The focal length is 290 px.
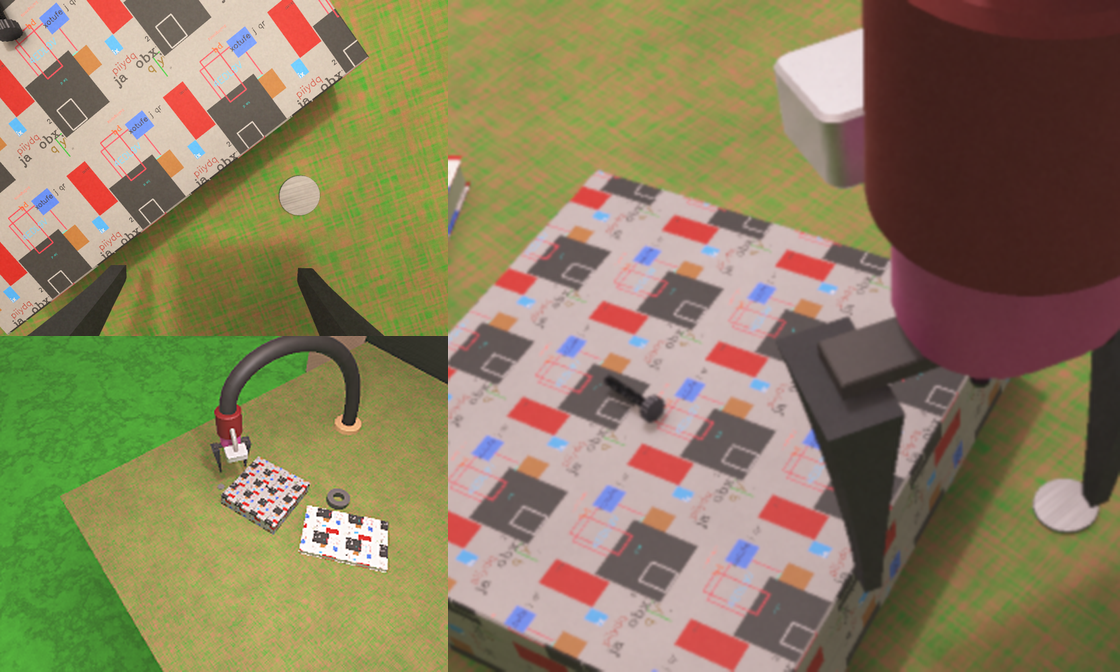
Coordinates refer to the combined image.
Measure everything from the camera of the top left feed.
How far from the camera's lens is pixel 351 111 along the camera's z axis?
15.5cm

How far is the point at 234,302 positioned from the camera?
170mm

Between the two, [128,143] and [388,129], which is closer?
[128,143]

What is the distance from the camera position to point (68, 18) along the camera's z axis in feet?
0.365

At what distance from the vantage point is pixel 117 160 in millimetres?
118

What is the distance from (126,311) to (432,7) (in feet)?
0.770

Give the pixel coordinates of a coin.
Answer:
(299, 195)

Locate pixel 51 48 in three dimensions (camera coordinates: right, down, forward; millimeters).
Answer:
(-67, -46, 113)

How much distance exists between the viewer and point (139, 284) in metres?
0.169

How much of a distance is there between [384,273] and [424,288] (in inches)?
1.00

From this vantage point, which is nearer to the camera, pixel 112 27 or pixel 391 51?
pixel 112 27

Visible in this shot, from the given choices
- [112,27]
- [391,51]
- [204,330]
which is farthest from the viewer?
[204,330]

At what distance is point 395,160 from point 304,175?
5.0 centimetres

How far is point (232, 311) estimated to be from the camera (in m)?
0.170

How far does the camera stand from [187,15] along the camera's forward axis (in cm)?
11.0

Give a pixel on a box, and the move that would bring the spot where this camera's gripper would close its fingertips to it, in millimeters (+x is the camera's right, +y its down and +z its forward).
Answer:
(138, 118), offset (-29, -64, -7)

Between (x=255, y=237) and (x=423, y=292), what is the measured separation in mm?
101

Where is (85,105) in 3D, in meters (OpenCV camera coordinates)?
(-0.055, -0.025, 0.115)

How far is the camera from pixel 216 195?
0.531ft
